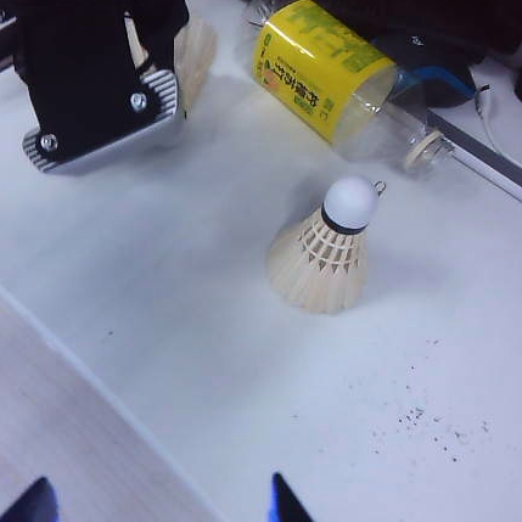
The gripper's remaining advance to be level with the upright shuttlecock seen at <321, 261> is 20 cm.
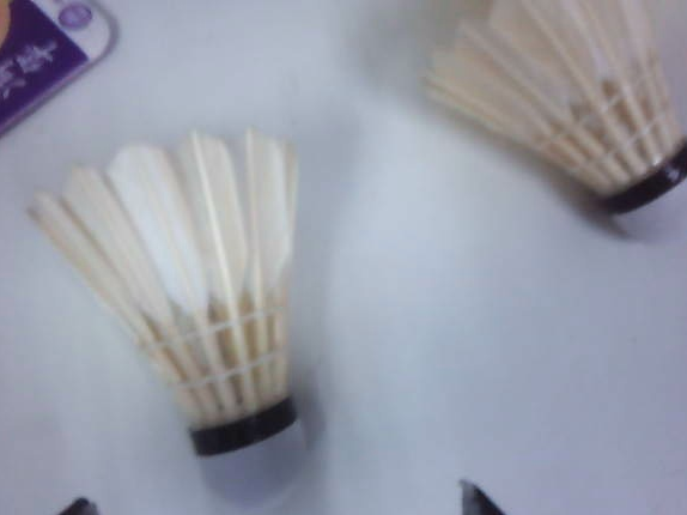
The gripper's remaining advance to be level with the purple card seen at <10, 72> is 12 cm.
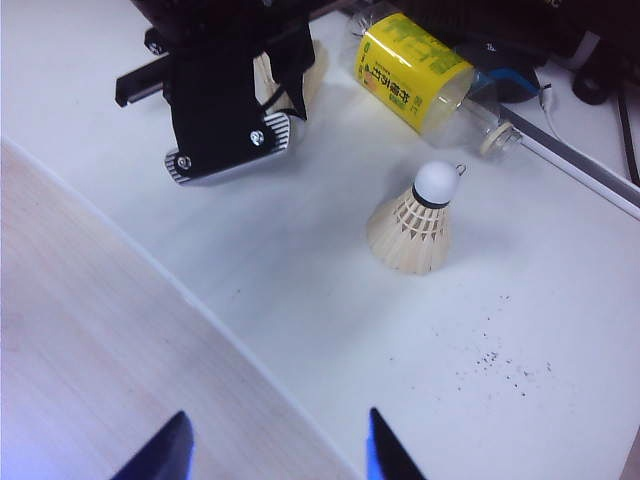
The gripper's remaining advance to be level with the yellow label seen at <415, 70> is 32 cm.
